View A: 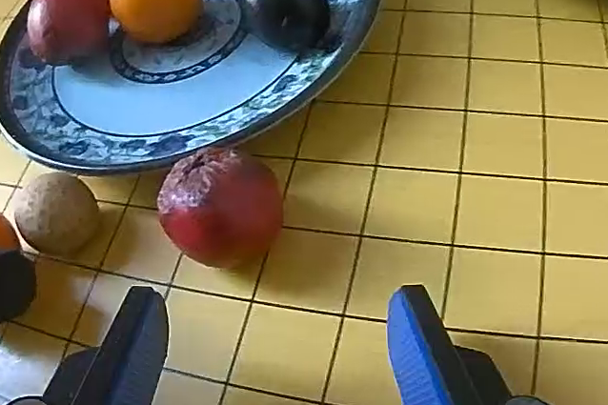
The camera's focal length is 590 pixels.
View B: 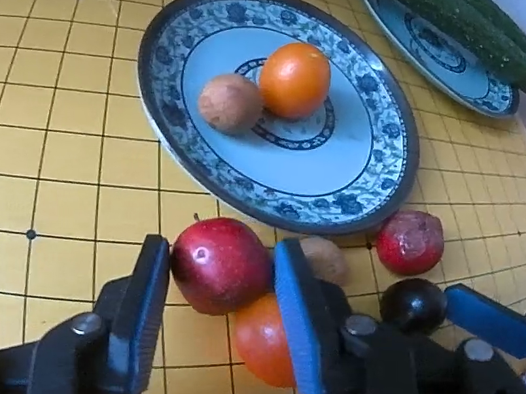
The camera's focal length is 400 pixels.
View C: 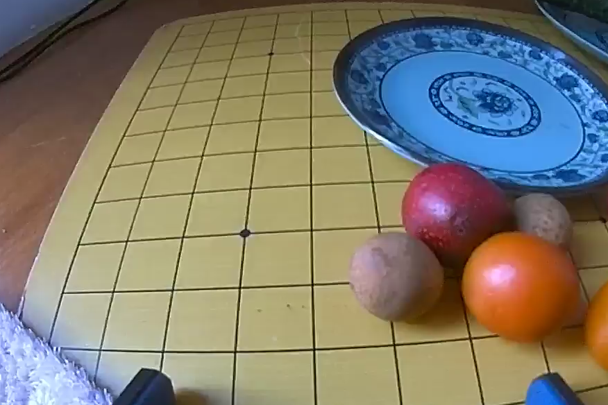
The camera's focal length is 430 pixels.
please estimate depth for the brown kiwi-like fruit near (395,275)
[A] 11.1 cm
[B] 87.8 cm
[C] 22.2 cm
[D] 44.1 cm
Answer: A
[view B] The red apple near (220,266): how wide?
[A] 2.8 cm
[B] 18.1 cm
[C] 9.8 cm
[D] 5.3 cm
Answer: A
